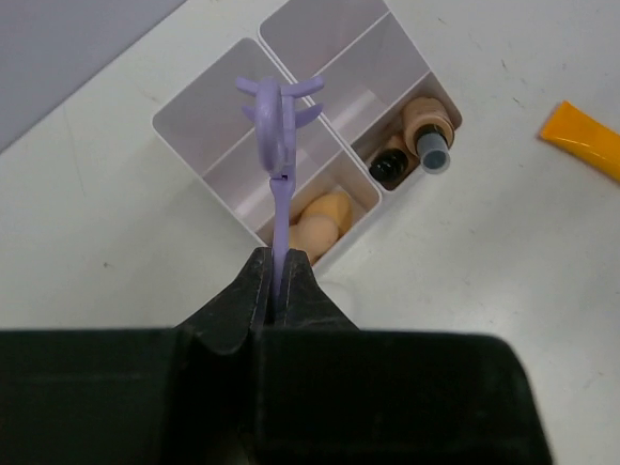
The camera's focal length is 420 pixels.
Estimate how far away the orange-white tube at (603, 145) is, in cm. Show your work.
True size ≈ 3.4 cm
Edge pixels: (593, 164), (612, 131)
Size in the image = √((612 - 593)² + (164 - 131)²) = 38 px
Depth = focal length · true size / size in the image = 420 · 3.4 / 38 = 37.6 cm
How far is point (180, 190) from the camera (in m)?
0.412
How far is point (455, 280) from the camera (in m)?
0.381
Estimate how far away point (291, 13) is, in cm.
30.4
